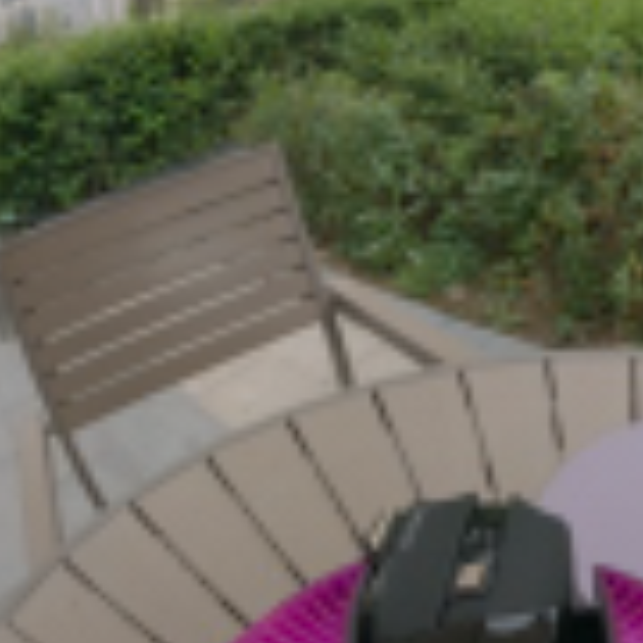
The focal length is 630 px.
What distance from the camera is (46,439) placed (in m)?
0.813

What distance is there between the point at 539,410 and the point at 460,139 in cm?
199.0

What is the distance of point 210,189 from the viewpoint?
92.8 cm

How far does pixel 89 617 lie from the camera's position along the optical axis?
359 millimetres

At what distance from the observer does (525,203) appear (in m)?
1.951

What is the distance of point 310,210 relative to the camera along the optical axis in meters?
2.627

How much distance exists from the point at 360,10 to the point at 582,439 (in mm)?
3444

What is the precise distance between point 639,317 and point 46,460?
61.17 inches

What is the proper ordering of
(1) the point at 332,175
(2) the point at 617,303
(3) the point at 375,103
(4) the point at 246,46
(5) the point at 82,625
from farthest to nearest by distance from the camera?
1. (4) the point at 246,46
2. (1) the point at 332,175
3. (3) the point at 375,103
4. (2) the point at 617,303
5. (5) the point at 82,625

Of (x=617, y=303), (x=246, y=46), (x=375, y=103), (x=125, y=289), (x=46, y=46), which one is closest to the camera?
(x=125, y=289)

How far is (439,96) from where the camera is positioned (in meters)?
2.360

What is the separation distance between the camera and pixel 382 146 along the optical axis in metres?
2.220

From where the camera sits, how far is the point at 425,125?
89.73 inches

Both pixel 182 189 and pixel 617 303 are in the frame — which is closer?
pixel 182 189

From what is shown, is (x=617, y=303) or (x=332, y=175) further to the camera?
(x=332, y=175)

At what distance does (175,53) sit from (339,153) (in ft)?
4.384

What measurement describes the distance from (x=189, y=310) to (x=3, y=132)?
2.426 metres

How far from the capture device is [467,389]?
489 millimetres

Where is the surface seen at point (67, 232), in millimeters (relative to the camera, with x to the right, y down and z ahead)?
(-381, -128, 860)

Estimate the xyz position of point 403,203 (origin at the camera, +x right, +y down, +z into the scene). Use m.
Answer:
(0.295, -0.441, 2.300)

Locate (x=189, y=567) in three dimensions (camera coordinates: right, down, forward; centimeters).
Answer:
(-9.4, 15.8, 38.4)

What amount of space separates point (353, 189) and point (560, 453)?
2051 mm

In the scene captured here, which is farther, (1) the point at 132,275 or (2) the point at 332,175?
(2) the point at 332,175
